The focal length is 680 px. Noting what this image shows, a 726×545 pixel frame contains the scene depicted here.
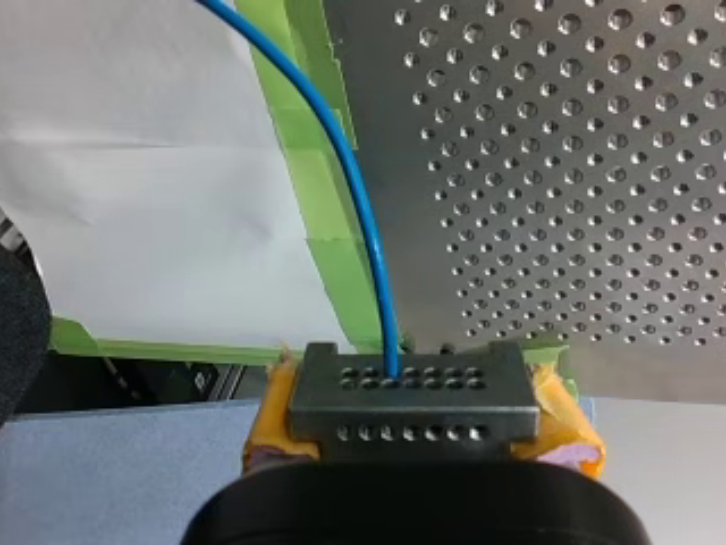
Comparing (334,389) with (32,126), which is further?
(32,126)

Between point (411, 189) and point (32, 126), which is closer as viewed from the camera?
point (411, 189)

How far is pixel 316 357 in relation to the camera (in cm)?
12.6

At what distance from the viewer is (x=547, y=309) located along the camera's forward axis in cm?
41.8

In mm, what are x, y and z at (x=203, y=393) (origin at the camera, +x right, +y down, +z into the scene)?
(-250, 191, 1083)

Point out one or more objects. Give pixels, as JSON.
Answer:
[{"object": "blue cable", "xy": [352, 171]}]

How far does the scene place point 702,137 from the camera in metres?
0.31

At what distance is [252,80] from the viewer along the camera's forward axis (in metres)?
0.35

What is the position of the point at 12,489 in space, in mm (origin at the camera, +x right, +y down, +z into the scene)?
(-319, 198, 639)

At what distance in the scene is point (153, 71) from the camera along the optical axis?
14.50 inches

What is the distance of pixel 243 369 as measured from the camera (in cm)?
114.7

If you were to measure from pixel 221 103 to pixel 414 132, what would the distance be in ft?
0.34

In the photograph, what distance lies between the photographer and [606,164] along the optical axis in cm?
33.0

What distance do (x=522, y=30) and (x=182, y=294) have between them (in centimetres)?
32.1

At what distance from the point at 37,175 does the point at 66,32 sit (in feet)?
0.45

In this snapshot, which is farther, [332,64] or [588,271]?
[588,271]

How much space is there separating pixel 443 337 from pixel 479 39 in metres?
0.22

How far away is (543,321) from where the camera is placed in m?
0.43
